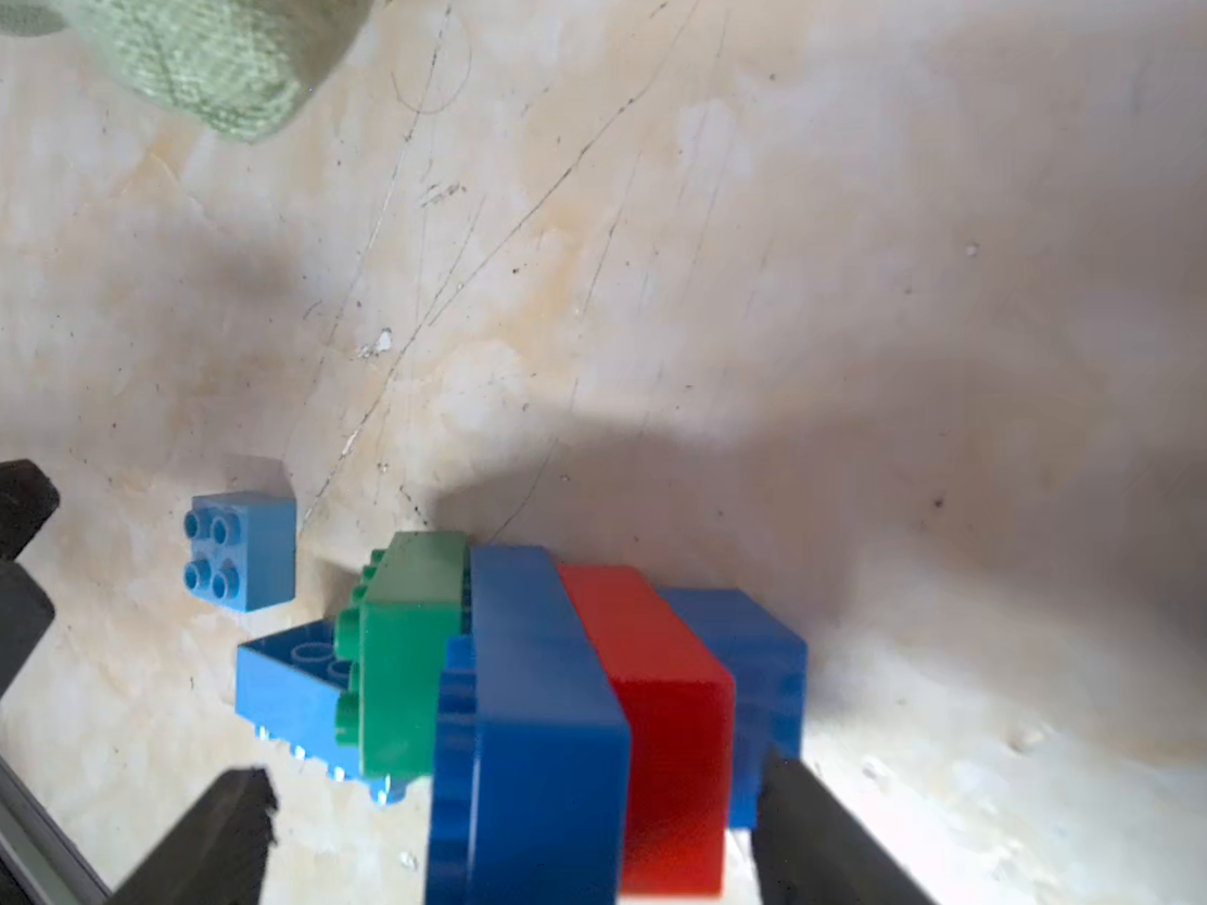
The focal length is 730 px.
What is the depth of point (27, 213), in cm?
37.4
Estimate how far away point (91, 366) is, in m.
0.33
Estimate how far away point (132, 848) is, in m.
0.31
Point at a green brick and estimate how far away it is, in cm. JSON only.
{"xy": [404, 616], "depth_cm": 13.6}
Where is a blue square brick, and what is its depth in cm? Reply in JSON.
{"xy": [238, 525], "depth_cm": 23.2}
